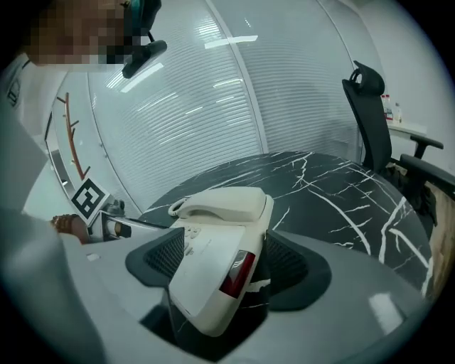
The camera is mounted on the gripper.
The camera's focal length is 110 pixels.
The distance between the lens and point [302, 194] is 22 centimetres.
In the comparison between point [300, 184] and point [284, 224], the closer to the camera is point [284, 224].
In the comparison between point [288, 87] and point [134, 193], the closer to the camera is point [288, 87].
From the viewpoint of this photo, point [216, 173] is 51 centimetres away.
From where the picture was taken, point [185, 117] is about 54 centimetres away.
